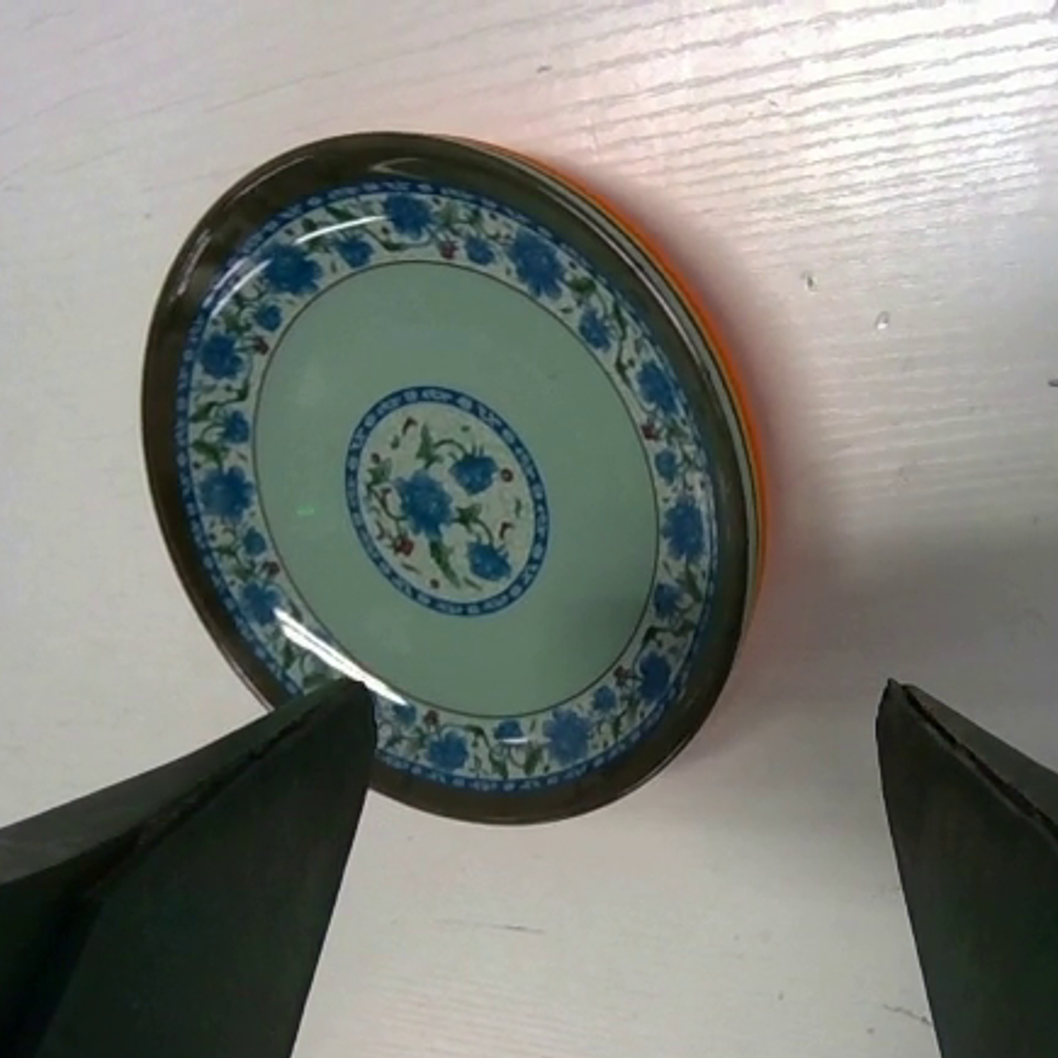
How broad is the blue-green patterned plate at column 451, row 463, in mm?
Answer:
149
